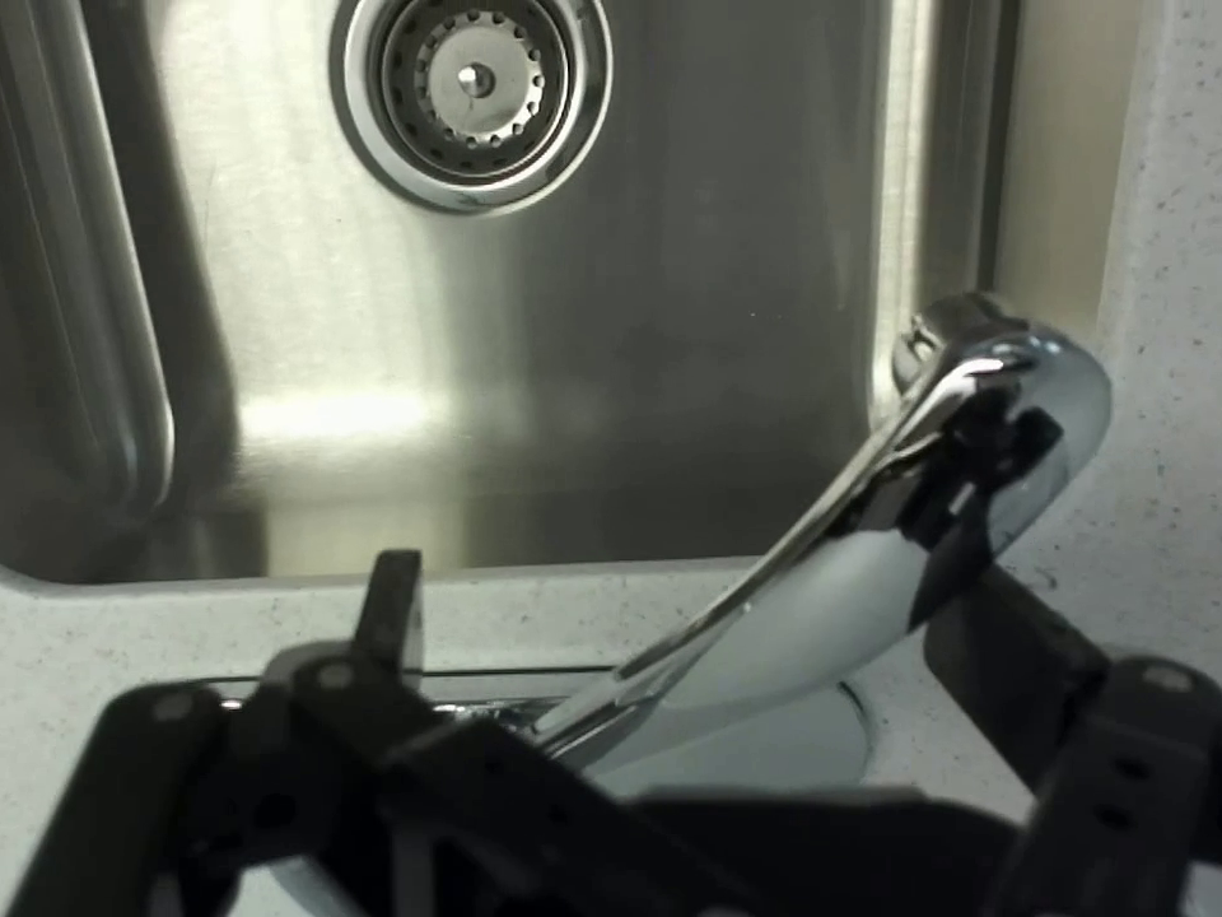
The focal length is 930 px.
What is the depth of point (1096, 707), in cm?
10.5
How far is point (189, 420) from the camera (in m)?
0.455
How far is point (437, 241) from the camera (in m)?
0.433
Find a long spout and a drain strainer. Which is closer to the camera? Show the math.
Long spout: at (968, 462), depth ≈ 14.6 cm
Drain strainer: at (475, 74), depth ≈ 41.8 cm
Depths: 14.6 < 41.8
Answer: long spout
